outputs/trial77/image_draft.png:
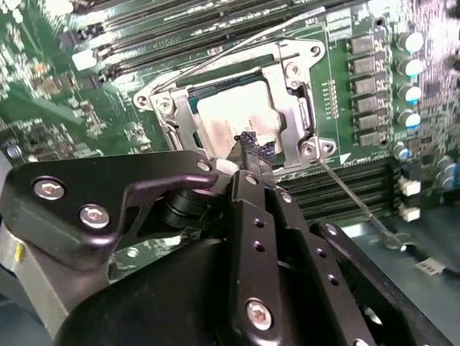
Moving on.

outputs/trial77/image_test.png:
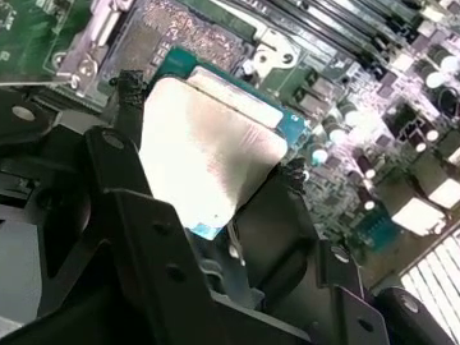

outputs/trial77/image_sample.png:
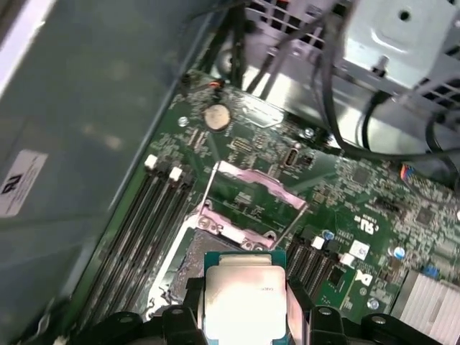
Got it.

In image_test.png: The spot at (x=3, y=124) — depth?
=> 92 mm
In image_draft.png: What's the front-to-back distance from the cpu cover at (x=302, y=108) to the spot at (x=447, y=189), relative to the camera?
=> 39 mm
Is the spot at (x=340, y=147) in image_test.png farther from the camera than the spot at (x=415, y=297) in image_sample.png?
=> Yes
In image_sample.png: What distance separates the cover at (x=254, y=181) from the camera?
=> 225 mm
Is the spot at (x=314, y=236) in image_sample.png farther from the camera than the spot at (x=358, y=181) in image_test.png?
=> No
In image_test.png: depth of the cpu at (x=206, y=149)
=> 146 mm
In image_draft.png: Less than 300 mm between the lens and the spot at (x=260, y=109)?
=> Yes
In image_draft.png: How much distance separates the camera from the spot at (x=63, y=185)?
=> 73 mm
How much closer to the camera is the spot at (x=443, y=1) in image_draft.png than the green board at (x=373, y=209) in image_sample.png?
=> 70 mm
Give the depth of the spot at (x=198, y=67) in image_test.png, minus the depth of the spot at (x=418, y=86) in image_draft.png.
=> -36 mm
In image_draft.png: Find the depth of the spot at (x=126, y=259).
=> 236 mm
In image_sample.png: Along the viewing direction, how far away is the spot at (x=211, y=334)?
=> 150 mm
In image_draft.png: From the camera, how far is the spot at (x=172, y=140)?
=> 182 mm
